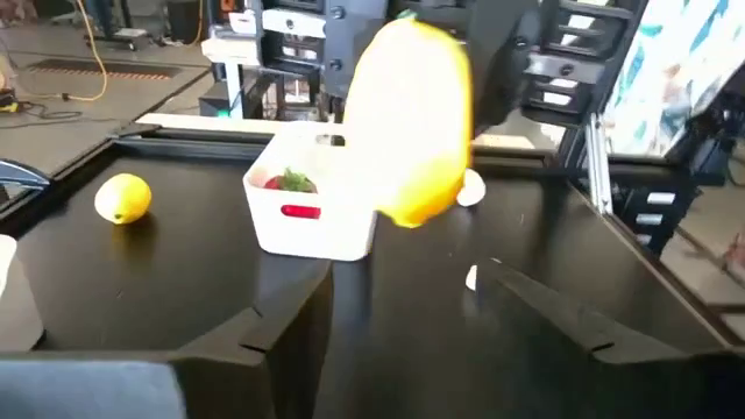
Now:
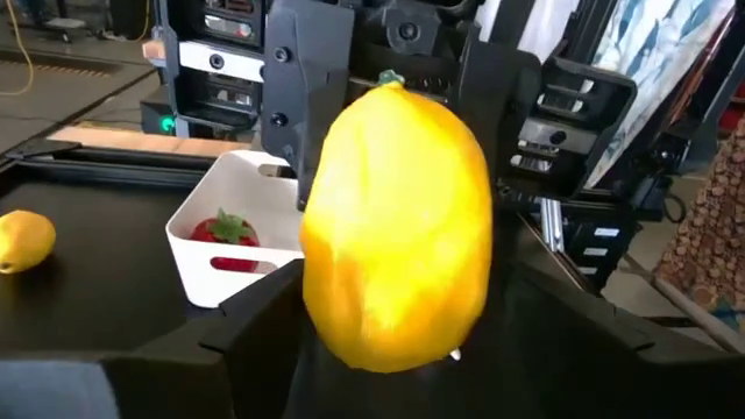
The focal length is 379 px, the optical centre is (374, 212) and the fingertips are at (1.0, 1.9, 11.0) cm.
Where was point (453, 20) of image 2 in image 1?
out of view
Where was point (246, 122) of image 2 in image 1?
[311, 72]
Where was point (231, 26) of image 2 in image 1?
out of view
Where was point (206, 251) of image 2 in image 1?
[278, 199]
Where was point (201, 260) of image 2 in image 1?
[274, 208]
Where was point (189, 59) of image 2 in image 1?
[269, 24]
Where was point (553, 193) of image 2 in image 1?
[573, 123]
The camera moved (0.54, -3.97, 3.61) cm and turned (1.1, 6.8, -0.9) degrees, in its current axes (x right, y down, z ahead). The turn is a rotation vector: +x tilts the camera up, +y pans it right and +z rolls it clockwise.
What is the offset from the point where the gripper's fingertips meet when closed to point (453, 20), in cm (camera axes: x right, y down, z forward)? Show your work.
In image 1: out of view, so can't triangulate
Estimated depth ≈ 14.4 cm
Right of the camera = (x - centre x) × depth / focal length = (453 - 374) × 14.4 / 379 = 3.0 cm
Down from the camera = (y - centre y) × depth / focal length = (20 - 212) × 14.4 / 379 = -7.3 cm
Offset = (right, down, depth) - fingertips = (3.0, -7.3, 14.4) - (1.0, 1.9, 11.0) = (2.0, -9.2, 3.4) cm
Between the fingers? no
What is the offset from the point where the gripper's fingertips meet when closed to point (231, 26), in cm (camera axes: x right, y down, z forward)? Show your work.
In image 1: out of view, so can't triangulate
Estimated depth ≈ 14.3 cm
Right of the camera = (x - centre x) × depth / focal length = (231 - 374) × 14.3 / 379 = -5.4 cm
Down from the camera = (y - centre y) × depth / focal length = (26 - 212) × 14.3 / 379 = -7.0 cm
Offset = (right, down, depth) - fingertips = (-5.4, -7.0, 14.3) - (1.0, 1.9, 11.0) = (-6.4, -8.9, 3.3) cm
Between the fingers? no
